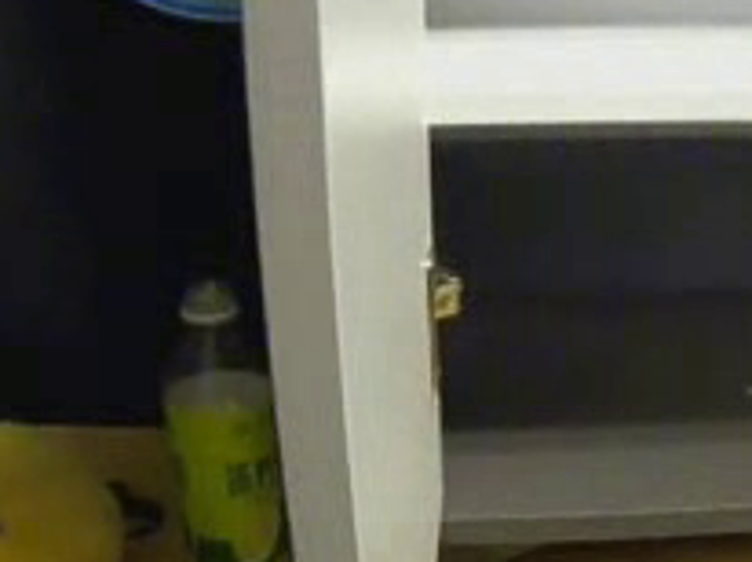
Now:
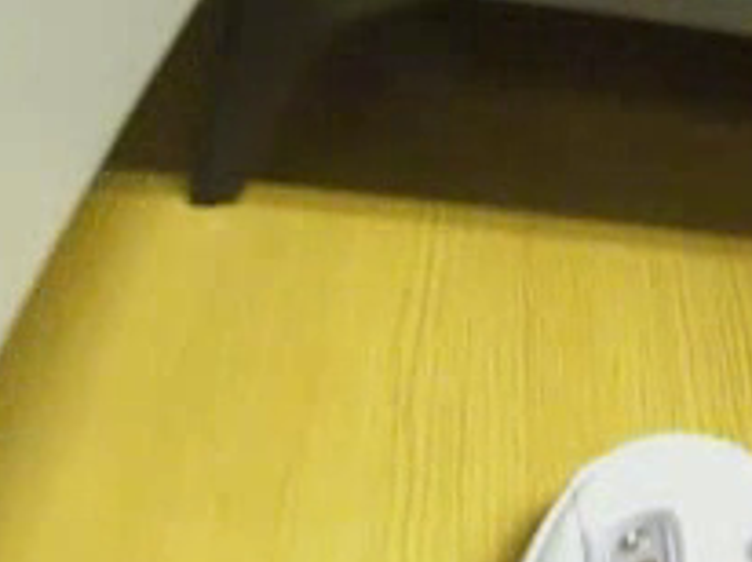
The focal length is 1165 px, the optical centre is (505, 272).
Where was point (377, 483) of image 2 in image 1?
out of view
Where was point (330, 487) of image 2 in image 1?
out of view
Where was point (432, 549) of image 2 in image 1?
out of view
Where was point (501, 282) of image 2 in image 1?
out of view
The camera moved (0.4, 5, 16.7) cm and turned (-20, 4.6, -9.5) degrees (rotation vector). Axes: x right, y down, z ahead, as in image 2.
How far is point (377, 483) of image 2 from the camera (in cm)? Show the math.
In image 1: out of view, so can't triangulate
Estimated depth ≈ 32.5 cm
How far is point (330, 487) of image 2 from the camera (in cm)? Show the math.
In image 1: out of view, so can't triangulate
Estimated depth ≈ 32.1 cm
